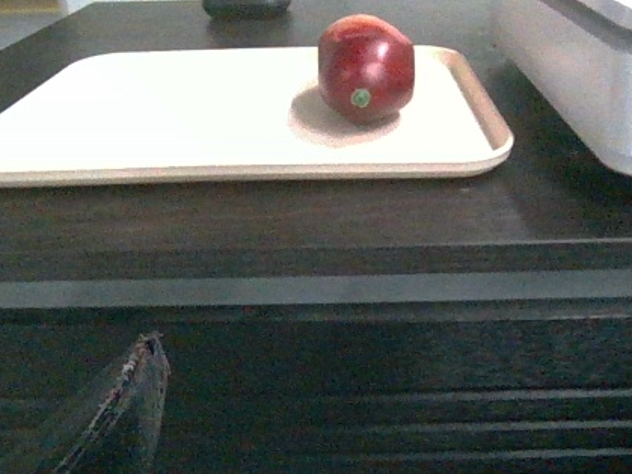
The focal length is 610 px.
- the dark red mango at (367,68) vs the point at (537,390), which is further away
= dark red mango at (367,68)
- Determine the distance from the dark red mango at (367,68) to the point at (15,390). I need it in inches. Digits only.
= 9.8
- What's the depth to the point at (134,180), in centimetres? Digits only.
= 33.0
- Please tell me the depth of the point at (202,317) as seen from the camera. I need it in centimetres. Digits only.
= 28.0
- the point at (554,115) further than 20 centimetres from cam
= yep
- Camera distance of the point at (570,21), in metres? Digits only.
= 0.307
